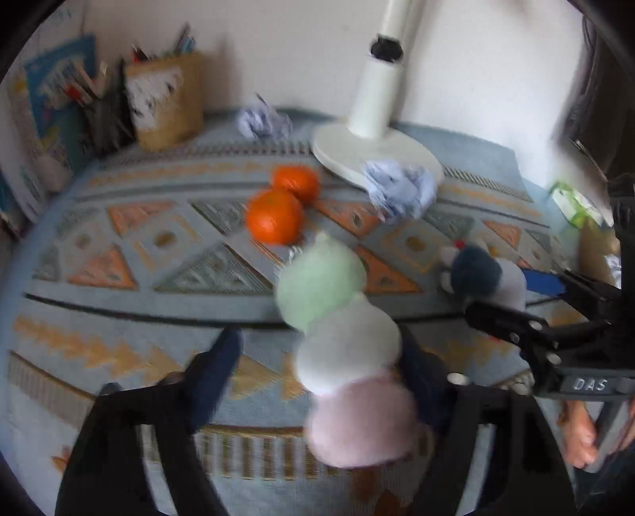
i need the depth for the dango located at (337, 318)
10.4 cm
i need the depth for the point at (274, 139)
26.5 cm
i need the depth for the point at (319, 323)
10.5 cm
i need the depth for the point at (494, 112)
27.4 cm
